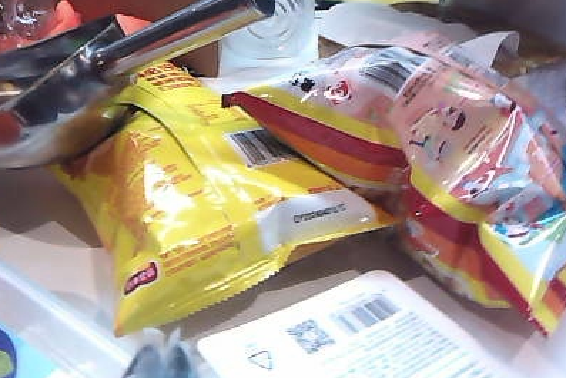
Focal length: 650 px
What is the depth gap between the gripper fingertips and the scoop, along the approach direction only in meters? Roughly is fine.
Answer:
0.19 m more.
what's the side-to-side gap from the fingers to the scoop
Answer in meters. Roughly is fine.
Answer:
Estimate: 0.09 m left.
